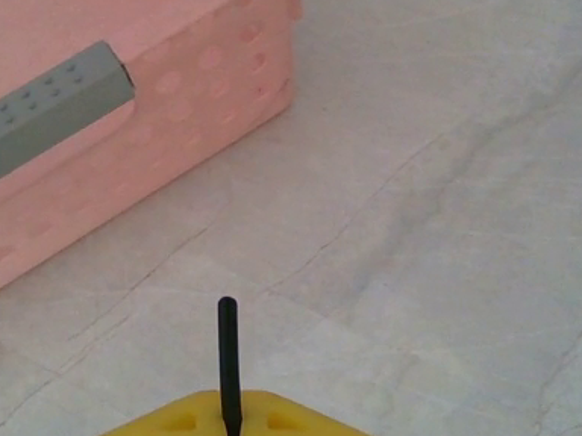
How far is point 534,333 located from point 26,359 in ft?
0.535

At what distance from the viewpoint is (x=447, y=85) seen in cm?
23.0

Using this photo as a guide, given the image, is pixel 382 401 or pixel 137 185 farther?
pixel 137 185

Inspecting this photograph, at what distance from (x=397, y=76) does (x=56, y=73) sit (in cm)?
13.7

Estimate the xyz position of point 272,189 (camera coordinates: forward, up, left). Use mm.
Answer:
(216, 10, 7)

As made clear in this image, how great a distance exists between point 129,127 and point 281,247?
0.067m

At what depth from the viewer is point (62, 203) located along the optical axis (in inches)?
7.28

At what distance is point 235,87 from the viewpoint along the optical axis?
0.190 metres

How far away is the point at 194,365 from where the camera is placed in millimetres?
190

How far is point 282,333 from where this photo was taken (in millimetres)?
193

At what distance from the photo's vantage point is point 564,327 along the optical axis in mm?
188

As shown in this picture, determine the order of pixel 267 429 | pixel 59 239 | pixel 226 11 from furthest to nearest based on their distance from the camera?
pixel 59 239, pixel 226 11, pixel 267 429

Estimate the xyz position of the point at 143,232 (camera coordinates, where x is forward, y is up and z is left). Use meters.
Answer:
(0.212, -0.005, 0.054)

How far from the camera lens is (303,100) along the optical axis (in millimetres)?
232

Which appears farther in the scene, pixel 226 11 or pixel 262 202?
pixel 262 202

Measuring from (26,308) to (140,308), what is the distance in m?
0.042

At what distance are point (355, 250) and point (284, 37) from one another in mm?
74

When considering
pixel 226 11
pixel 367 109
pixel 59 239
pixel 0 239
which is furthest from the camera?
pixel 367 109

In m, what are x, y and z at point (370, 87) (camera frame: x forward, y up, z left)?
(0.232, 0.051, -0.030)

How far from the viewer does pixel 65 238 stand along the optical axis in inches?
7.99

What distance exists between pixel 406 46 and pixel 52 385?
0.182 m

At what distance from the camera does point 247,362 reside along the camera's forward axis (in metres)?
0.190

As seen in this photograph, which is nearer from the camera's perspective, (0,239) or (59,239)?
(0,239)
